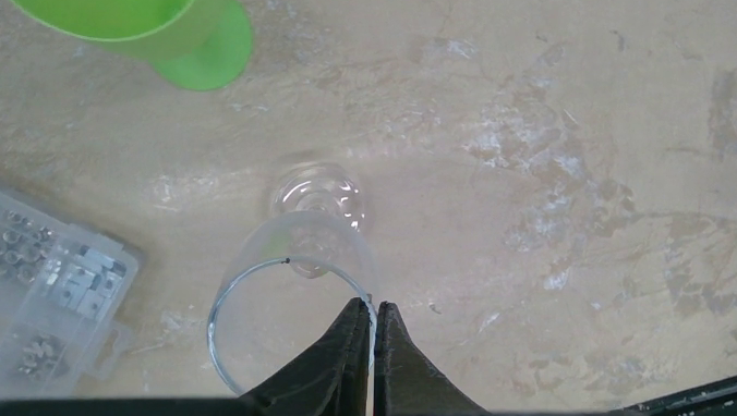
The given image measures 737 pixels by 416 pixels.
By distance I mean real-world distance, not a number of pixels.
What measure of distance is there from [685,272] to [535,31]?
26.1cm

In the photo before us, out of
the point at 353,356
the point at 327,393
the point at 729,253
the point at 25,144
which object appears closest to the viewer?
the point at 327,393

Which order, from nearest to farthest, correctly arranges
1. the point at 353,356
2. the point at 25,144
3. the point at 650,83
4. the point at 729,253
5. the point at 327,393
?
1. the point at 327,393
2. the point at 353,356
3. the point at 25,144
4. the point at 650,83
5. the point at 729,253

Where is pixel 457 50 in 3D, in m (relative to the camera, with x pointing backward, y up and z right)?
(-0.368, 0.123, 0.070)

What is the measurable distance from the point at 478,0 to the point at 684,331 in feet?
1.170

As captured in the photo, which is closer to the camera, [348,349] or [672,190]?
[348,349]

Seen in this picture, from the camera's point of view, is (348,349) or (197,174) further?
(197,174)

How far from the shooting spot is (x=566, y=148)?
1.266 ft

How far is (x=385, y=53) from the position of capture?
362 mm

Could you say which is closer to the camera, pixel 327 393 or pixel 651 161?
pixel 327 393

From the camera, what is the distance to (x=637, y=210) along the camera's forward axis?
1.311ft

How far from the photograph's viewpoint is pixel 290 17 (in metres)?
0.352

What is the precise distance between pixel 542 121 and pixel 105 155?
335 millimetres

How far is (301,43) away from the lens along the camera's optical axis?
0.354 m

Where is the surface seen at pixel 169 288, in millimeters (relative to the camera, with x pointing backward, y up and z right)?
(-362, -61, -150)

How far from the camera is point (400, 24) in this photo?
361mm

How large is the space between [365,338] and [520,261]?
1.013 ft

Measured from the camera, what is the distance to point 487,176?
0.381 metres

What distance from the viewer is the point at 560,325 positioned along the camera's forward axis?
403 millimetres

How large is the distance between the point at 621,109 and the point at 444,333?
0.801ft

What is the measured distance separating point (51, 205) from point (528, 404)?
1.368 ft

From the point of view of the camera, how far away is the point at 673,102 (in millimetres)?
393

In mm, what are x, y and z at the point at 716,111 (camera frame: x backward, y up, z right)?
(-398, 86, 311)
